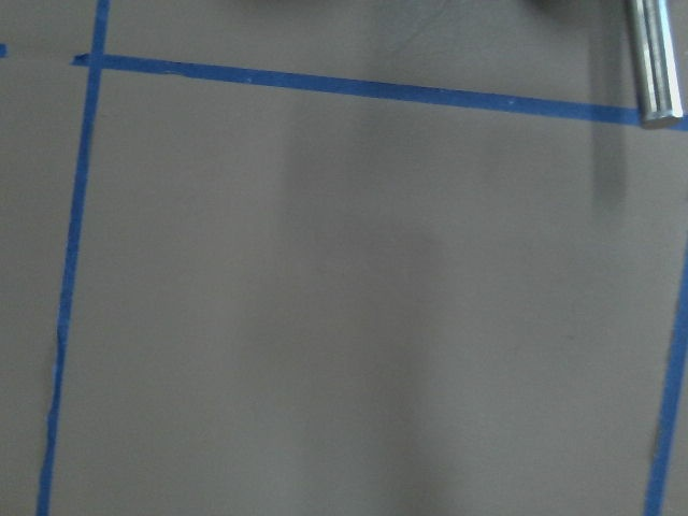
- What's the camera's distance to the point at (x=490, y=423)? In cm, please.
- 31.4 centimetres
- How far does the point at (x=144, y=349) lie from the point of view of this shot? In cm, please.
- 34.9 centimetres
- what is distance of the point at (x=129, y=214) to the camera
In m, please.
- 0.348 metres
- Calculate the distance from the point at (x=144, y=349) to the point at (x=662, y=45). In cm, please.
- 36.0 centimetres
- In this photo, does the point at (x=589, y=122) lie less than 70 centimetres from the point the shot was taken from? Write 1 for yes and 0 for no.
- 1
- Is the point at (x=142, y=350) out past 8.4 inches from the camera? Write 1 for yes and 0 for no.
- 1
